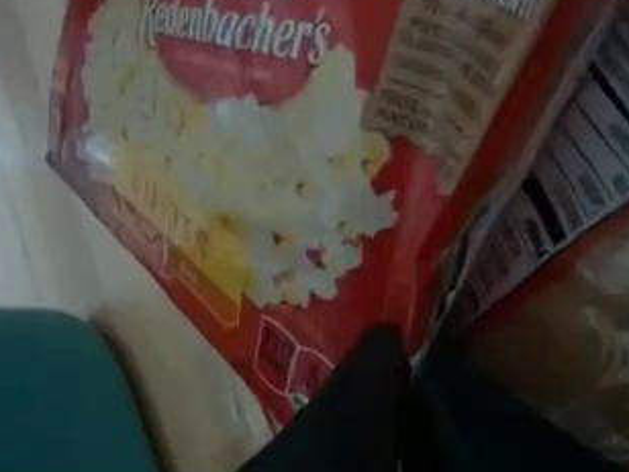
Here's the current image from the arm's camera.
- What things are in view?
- Red popcorn bag, teal object, another package, dark gripper tips
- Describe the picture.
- A dim close-up shows a red packet with popcorn pictured on it, beside a teal object, with dark gripper tips at the bottom.
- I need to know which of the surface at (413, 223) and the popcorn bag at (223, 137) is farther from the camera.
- The popcorn bag at (223, 137).
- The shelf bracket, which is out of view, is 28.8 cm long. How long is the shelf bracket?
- 28.8 cm
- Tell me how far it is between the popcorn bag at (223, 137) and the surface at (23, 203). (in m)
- approx 0.171 meters
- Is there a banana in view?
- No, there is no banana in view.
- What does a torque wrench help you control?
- It helps you control how tightly a bolt or nut is turned.
